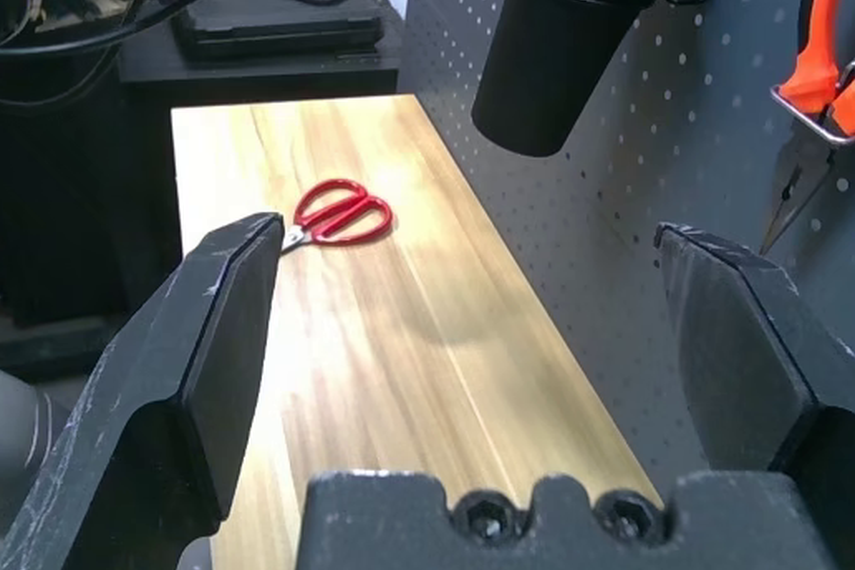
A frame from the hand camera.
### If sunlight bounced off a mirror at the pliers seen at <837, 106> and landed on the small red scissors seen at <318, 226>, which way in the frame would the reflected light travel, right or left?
left

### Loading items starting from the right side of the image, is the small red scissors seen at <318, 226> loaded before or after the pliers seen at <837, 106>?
after

